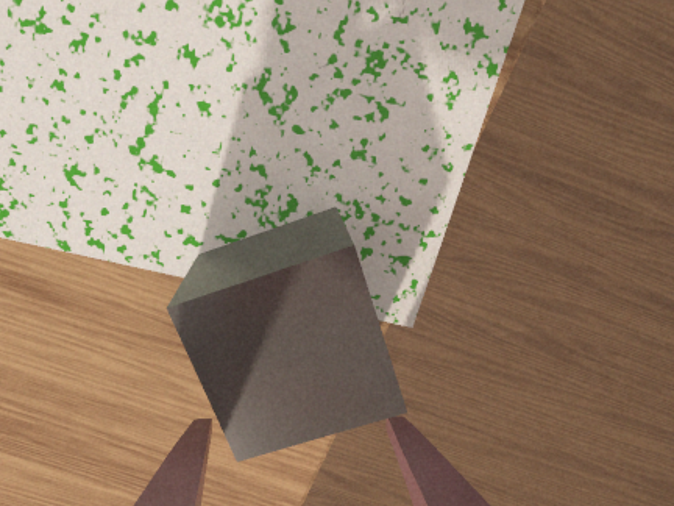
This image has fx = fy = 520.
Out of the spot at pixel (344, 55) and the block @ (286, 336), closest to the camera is the block @ (286, 336).
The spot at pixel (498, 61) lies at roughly 15 centimetres from the camera.
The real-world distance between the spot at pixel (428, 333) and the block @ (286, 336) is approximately 112 centimetres.
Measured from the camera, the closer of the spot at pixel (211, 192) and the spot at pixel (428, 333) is the spot at pixel (211, 192).
